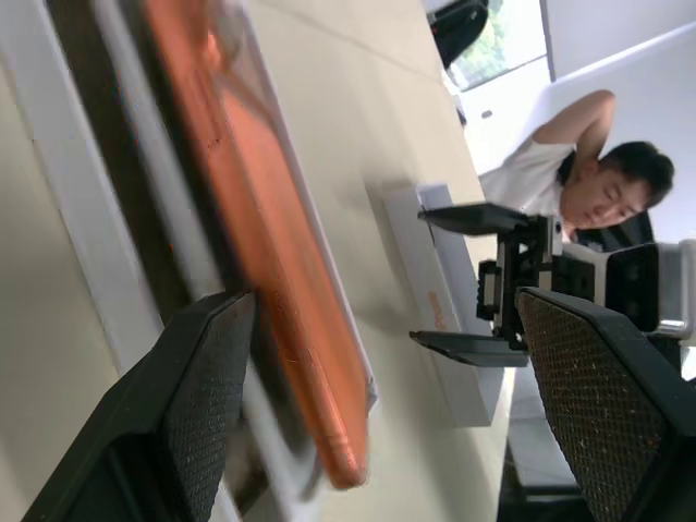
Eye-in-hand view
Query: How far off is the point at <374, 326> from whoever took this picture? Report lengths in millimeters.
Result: 271
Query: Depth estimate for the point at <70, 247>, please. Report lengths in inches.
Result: 4.6
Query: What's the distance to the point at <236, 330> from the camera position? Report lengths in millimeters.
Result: 87
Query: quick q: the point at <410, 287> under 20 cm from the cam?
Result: Nope.
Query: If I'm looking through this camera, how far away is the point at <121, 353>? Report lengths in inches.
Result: 4.5
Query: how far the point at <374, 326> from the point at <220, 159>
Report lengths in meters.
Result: 0.189
